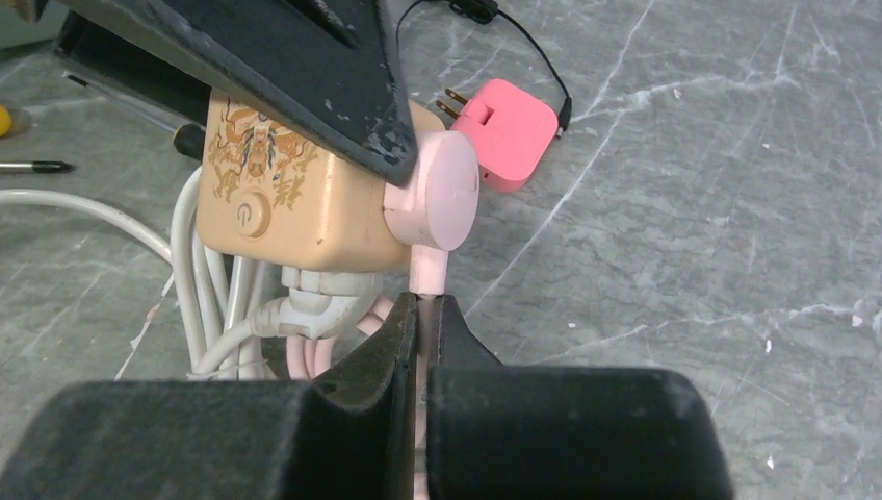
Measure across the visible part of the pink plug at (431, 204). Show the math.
Physical span ≈ 4.8 cm
Endpoints: (431, 132), (431, 294)
Span in the image = 294 − 132 = 162 px
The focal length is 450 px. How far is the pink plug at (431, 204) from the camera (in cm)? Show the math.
Distance = focal length × physical span ÷ span in the image = 450 × 4.8 ÷ 162 = 13.3 cm
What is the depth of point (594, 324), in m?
0.261
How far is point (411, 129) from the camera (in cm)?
12.0
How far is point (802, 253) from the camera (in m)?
0.306
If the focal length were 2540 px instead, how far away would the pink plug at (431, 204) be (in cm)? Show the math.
Distance = focal length × physical span ÷ span in the image = 2540 × 4.8 ÷ 162 = 75.3 cm
